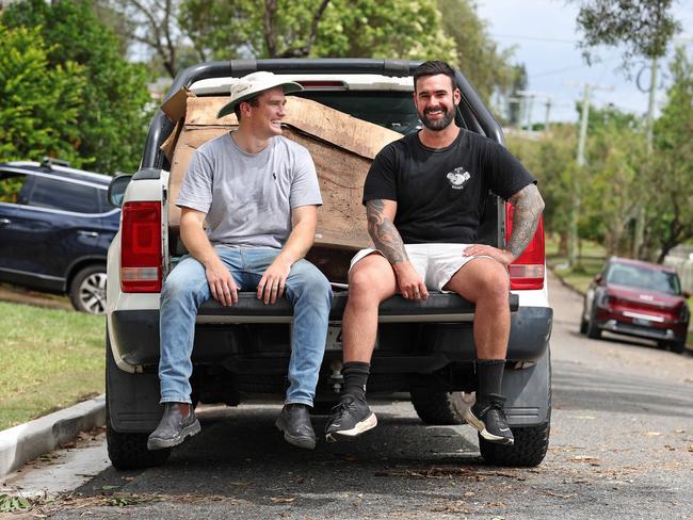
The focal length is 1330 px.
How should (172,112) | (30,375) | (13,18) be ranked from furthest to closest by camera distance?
(13,18) → (30,375) → (172,112)

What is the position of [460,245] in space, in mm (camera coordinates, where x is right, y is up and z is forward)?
(525, 67, 6152)

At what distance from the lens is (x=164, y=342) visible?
5.73 meters

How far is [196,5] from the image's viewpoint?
35219 mm

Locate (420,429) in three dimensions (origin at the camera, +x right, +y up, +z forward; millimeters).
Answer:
(490, -1124, 8789)

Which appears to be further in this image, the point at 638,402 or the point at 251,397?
the point at 638,402

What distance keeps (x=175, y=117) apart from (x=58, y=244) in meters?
11.0

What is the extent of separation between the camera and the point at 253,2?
31.8 m

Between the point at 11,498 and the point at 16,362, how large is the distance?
548cm

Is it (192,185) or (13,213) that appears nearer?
(192,185)

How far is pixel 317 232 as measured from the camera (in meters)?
6.45

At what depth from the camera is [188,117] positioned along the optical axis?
263 inches

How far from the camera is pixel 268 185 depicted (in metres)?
6.19

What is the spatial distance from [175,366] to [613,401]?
6.76m

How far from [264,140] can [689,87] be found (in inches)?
1193

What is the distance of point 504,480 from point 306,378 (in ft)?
3.83

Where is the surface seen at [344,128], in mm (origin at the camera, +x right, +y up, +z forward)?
(-8, 664, 6711)

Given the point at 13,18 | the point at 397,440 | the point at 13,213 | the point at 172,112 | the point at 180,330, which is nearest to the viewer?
the point at 180,330

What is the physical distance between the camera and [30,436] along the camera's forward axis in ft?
23.6

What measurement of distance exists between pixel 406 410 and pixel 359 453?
2825 millimetres

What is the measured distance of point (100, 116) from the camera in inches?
917

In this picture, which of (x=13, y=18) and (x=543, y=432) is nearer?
(x=543, y=432)

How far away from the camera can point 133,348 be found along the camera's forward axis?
5.94 metres
